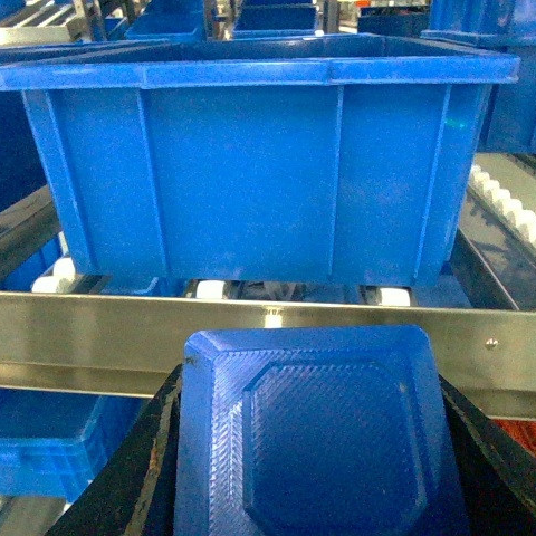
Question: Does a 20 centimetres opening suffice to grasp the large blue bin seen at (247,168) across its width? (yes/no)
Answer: yes

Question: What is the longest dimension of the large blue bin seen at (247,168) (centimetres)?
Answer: 30.8 centimetres

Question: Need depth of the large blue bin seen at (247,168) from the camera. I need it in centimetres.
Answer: 32.3 centimetres

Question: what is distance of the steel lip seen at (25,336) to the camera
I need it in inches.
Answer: 14.3 inches

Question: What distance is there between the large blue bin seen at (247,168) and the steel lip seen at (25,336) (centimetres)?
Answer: 22.3 centimetres

